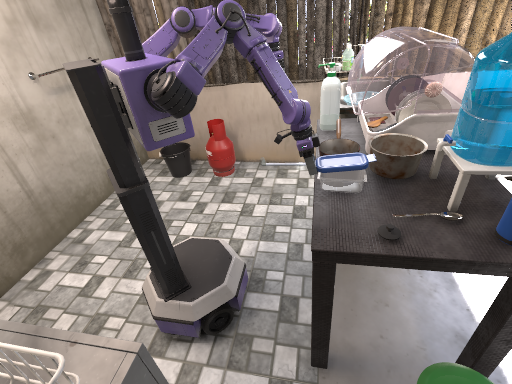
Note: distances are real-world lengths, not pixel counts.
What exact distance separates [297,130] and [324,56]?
1.567m

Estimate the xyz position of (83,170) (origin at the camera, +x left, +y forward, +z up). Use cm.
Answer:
(140.6, 224.7, 17.5)

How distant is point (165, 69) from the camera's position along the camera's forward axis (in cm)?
79.4

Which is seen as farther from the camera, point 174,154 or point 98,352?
point 174,154

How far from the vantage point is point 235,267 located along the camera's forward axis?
1392 millimetres

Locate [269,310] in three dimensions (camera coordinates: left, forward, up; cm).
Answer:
(-7.0, 142.6, -61.3)

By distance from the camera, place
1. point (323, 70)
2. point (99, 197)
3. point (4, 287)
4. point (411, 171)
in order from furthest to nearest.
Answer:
point (99, 197), point (323, 70), point (4, 287), point (411, 171)

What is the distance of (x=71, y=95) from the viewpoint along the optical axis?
2.121 m

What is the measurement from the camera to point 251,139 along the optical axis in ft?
8.705

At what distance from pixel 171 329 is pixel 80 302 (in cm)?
68.5

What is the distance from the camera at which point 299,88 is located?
227.6cm

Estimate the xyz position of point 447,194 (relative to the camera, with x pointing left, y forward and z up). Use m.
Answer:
(-0.640, 0.921, -0.008)

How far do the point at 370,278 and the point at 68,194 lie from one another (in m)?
2.204

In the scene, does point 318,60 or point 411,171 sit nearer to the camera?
point 411,171

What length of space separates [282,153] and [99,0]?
201.7 cm

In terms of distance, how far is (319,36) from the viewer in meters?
2.046

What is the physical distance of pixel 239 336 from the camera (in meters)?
1.330

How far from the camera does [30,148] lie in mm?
1830

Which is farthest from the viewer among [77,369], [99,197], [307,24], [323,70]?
[99,197]

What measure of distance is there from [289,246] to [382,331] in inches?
27.21

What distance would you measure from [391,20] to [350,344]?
2027mm

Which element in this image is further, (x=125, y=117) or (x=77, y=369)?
(x=125, y=117)

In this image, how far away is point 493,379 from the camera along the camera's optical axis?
108.3 centimetres
